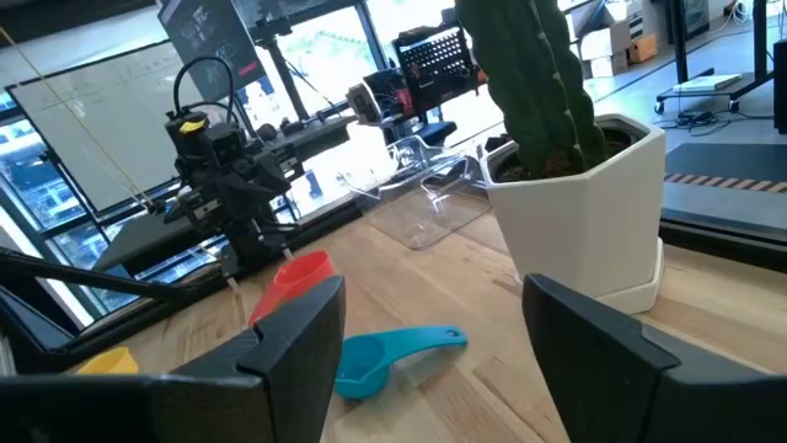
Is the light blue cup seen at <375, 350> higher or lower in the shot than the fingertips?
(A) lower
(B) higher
(A) lower
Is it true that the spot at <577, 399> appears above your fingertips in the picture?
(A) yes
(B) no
(B) no
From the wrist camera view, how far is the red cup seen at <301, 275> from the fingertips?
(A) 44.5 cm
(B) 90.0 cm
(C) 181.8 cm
(A) 44.5 cm
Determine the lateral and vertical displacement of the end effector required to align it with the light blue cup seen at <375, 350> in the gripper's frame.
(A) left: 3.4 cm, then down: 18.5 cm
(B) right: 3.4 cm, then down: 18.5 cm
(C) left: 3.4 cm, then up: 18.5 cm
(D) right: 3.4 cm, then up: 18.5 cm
(A) left: 3.4 cm, then down: 18.5 cm
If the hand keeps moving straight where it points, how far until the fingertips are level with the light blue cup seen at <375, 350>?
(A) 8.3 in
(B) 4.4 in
(A) 8.3 in
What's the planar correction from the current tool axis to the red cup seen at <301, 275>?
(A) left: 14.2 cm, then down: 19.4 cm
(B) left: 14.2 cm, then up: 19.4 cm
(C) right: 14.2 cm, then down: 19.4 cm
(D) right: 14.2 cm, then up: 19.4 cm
(A) left: 14.2 cm, then down: 19.4 cm
